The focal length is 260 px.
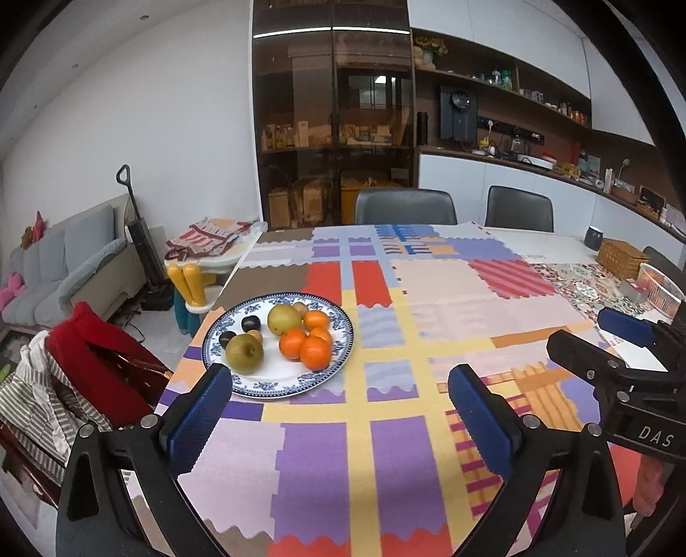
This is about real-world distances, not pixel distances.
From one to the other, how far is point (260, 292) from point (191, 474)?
34.4 cm

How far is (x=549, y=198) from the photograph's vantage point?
3.935 feet

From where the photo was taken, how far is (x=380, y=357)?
33.5 centimetres

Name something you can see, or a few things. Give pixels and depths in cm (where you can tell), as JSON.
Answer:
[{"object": "dark cup", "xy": [593, 237]}, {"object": "wicker box", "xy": [621, 259]}, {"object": "blue-and-white plate", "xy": [338, 355], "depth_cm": 32.3}, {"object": "pink basket", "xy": [662, 287]}, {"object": "green apple", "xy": [244, 351], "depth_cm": 29.1}, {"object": "patchwork tablecloth", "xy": [386, 428], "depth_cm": 24.6}]

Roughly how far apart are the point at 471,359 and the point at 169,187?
1998 mm

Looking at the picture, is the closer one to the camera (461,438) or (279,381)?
(461,438)

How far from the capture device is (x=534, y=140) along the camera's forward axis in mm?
1334

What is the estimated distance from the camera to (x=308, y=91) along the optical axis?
107.8cm

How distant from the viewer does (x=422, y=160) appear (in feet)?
3.74

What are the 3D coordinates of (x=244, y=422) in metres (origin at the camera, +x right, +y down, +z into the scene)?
(-0.106, 0.144, 0.251)

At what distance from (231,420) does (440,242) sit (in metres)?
0.64

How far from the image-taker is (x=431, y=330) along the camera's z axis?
37.5 centimetres

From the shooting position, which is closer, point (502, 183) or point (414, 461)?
point (414, 461)

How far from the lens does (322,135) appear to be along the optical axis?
4.019ft

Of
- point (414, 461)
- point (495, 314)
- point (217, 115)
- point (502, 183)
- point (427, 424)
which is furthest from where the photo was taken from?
point (217, 115)

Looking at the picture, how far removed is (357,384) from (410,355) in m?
0.09

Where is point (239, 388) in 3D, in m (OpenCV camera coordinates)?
(-0.116, 0.112, 0.276)

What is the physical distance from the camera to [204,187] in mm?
1524
